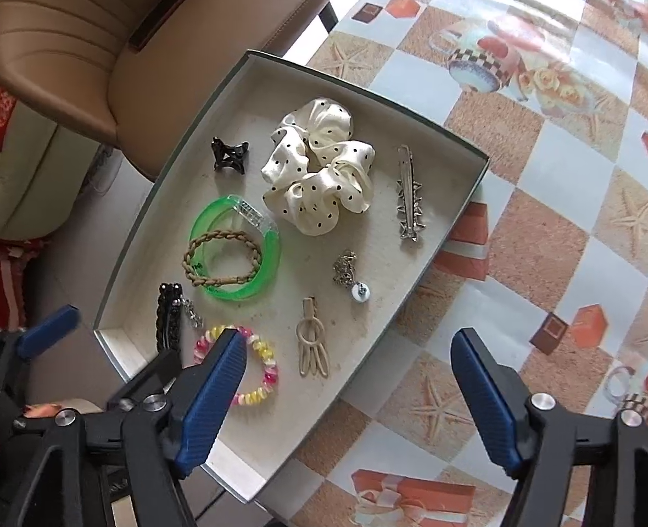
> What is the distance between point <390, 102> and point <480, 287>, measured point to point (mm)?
Going straight from point <390, 102> to point <480, 287> covers 131 millimeters.
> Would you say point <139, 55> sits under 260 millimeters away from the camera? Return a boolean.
false
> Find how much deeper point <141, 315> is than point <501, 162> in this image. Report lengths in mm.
Compared with point <501, 162>, point <141, 315> is farther from the lens by 80 millimeters.
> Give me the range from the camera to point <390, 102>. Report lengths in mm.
The scene depth at point <390, 102> is 191 millimeters.
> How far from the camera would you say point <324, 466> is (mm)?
Along the camera's viewing axis, point <324, 466> is 221 millimeters out.
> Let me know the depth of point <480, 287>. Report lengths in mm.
Point <480, 287> sits 201 millimeters from the camera.
